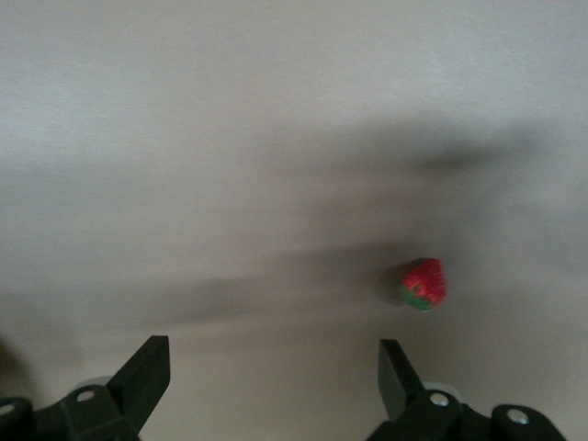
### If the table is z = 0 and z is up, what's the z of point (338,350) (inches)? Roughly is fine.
0 inches

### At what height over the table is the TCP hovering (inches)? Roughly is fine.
4 inches

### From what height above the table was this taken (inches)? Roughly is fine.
9 inches

